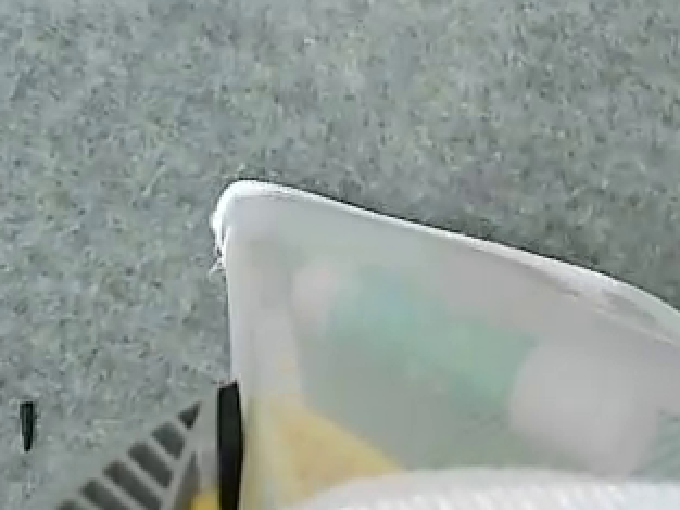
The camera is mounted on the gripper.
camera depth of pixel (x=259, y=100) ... 11.0 in
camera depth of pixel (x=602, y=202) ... 12.1 in
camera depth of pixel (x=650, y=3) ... 12.5 in
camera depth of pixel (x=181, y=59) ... 10.7 in
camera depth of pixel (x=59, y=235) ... 10.2 in
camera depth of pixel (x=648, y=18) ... 12.5 in
